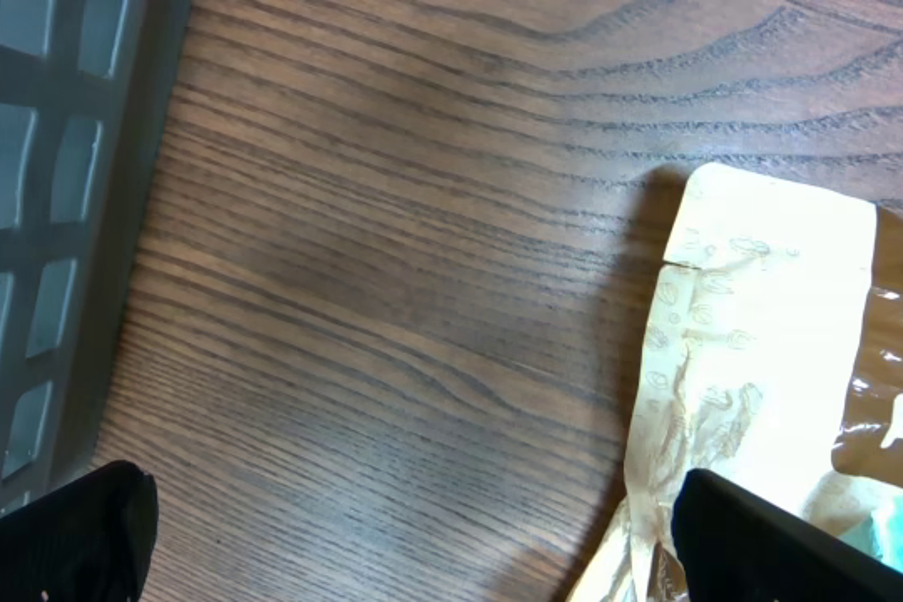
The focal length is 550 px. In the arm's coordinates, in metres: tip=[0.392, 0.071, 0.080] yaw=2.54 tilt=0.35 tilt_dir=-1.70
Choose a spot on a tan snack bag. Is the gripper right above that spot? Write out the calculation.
Tan snack bag: at (790, 395)
Where the gripper would land: (447, 368)
Offset right in the picture ~ 0.082 m
Offset up in the picture ~ 0.010 m (measured parallel to the ground, though from here the point appears below the landing spot)
Picture right, in the arm's axes = (cos(yaw), sin(yaw)) = (cos(2.54), sin(2.54)) = (-0.824, 0.566)
Picture up, in the arm's axes = (-sin(yaw), cos(yaw)) = (-0.566, -0.824)
Move = offset right * picture right + offset up * picture up = 0.082 * (-0.824, 0.566) + 0.010 * (-0.566, -0.824) = (-0.073, 0.038) m
Target = tip + move = (0.392, 0.071) + (-0.073, 0.038) = (0.319, 0.109) m
Distance to move = sqrt((-0.073)**2 + 0.038**2) = 0.082 m
Lined up (within 0.02 m)? 0.082 >= 0.02, so no
